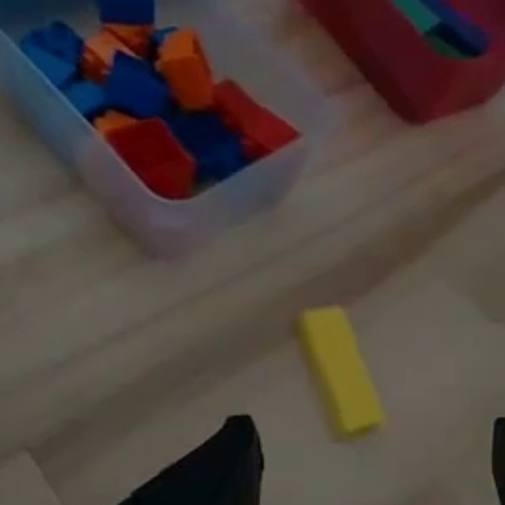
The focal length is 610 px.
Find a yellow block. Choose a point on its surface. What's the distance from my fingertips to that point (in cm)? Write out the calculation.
Where the fingertips would meet: at (384, 442), depth ≈ 11.0 cm
Yellow block: at (341, 371), depth ≈ 33.7 cm
Ahead = object depth - fingertip depth = 33.7 - 11.0 = 22.7 cm
Right of the fingertips ≈ -0.3 cm
Down from the fingertips ≈ 0.0 cm
Straight-line distance = sqrt(ahead^2 + right^2 + down^2) = sqrt(22.7^2 + (-0.3)^2 + 0.0^2) = 22.7 cm
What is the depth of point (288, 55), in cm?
45.1
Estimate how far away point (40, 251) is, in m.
0.327
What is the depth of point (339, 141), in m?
0.430
